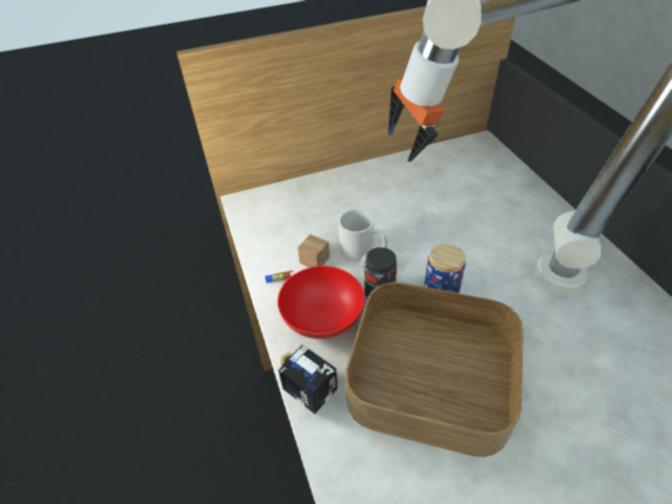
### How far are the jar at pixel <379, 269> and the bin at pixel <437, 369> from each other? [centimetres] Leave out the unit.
22.0

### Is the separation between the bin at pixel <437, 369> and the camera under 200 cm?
yes

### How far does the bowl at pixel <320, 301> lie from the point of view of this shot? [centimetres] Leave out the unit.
105.5

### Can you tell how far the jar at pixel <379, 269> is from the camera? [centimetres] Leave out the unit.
96.9

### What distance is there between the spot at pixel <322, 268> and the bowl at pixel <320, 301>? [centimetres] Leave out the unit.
7.3

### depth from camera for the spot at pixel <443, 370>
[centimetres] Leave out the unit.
93.0

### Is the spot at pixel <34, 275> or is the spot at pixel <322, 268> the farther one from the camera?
spot at pixel <34, 275>

